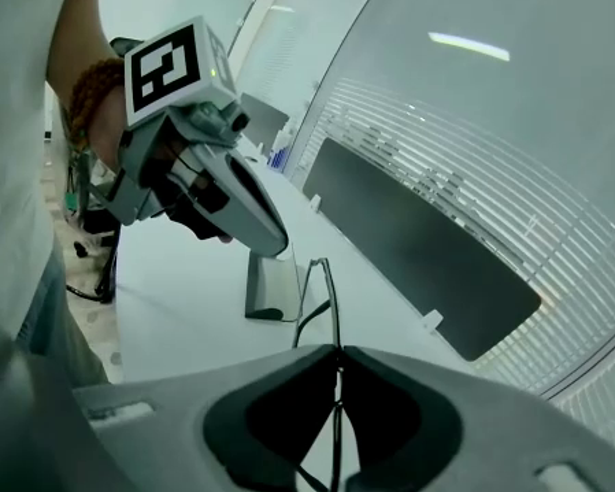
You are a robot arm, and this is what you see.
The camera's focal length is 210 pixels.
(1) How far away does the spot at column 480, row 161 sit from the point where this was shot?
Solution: About 356 millimetres.
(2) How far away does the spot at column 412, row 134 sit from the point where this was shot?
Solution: About 479 millimetres.
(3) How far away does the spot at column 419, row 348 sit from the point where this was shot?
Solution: About 381 millimetres.
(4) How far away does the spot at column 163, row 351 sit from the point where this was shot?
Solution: About 246 millimetres.
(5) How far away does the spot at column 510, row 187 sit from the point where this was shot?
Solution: About 311 millimetres.
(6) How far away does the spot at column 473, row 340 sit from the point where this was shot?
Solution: About 356 millimetres.
